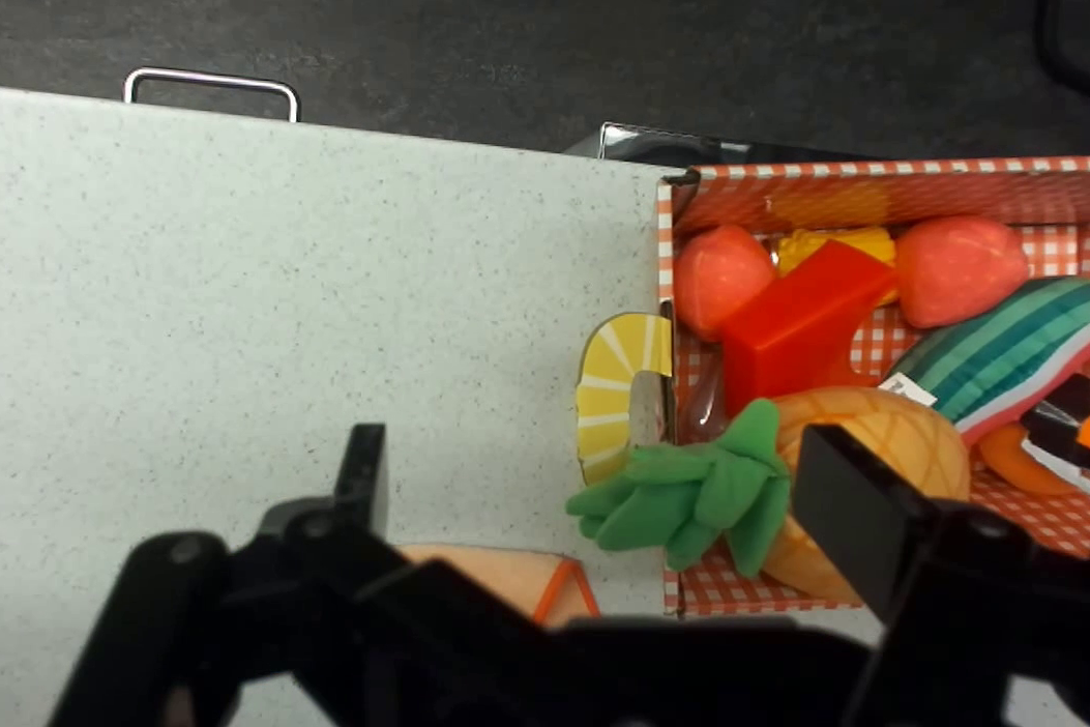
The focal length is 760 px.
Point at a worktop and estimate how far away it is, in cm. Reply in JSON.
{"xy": [187, 293], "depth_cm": 37.8}
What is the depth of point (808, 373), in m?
0.33
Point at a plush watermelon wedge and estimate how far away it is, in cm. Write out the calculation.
Location: (1005, 345)
Opposite edges: (978, 316), (1030, 406)
Apparent size = √((1030 - 978)² + (406 - 316)²) = 104 px
Actual size ≈ 4.5 cm
Depth = focal length · actual size / apparent size = 760 · 4.5 / 104 = 32.9 cm
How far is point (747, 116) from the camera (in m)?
1.24
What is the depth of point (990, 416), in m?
0.35
